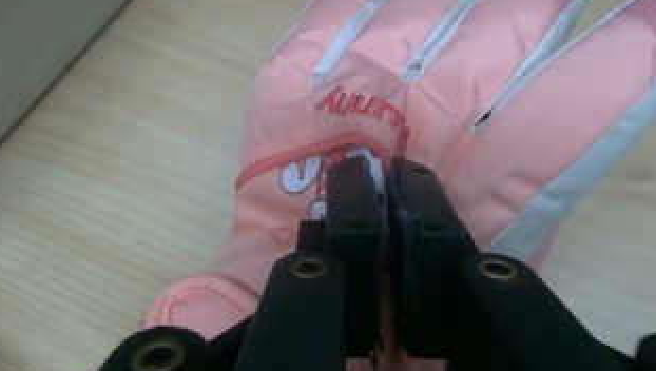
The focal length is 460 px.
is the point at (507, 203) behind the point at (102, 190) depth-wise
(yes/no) No
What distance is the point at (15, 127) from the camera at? Somewhere near 25.5 cm.
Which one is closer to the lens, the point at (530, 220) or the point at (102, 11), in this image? Closer: the point at (530, 220)
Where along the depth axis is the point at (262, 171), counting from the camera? Depth: 14.4 cm.
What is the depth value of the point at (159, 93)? Its depth is about 26.3 cm.
